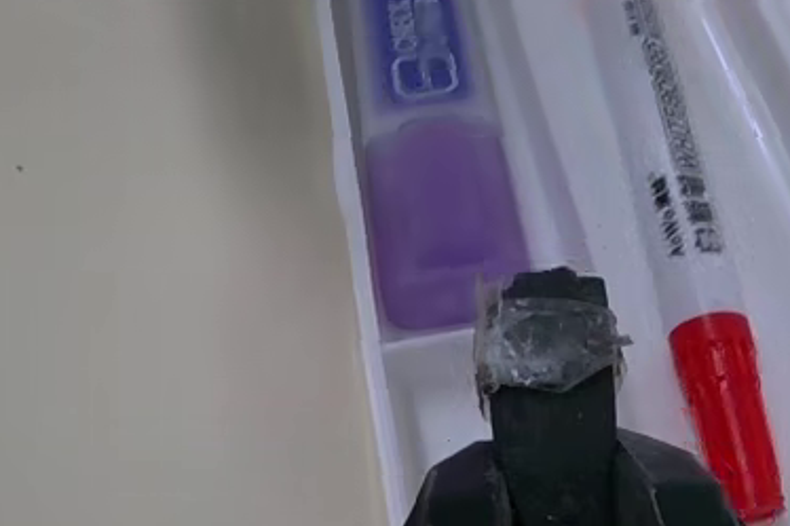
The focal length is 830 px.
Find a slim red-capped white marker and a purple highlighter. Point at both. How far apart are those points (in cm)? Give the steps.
Slim red-capped white marker: pixel (710, 341), depth ≈ 14.8 cm
Purple highlighter: pixel (444, 220), depth ≈ 15.9 cm
Offset in the image plane ≈ 5.3 cm
Depth offset = 15.9 - 14.8 = 1.1 cm
Straight-line distance = √(offset in the image plane² + depth offset²) = √(5.3² + 1.1²) = 5.4 cm
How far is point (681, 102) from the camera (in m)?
0.17
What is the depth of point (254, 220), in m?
0.18
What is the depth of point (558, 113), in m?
0.18
